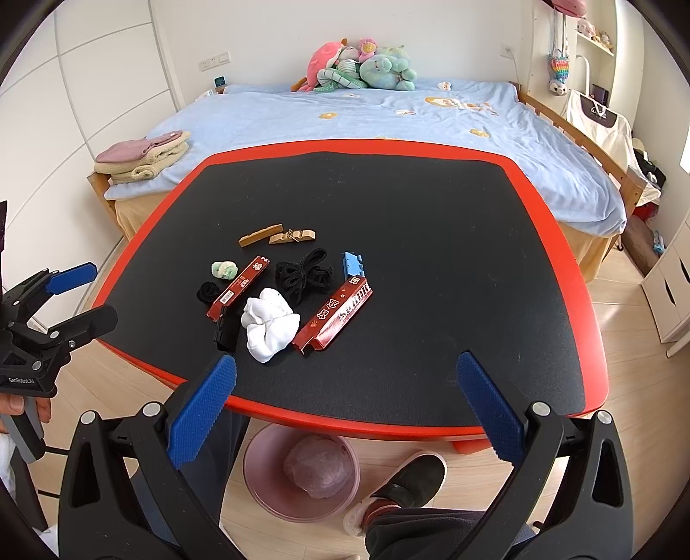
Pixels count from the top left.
what is distance of the crumpled white tissue to the camera
(in m) Number only.
0.22

Please tell me the depth of the pink bin as seen from the camera. (in m) Number only.
0.50

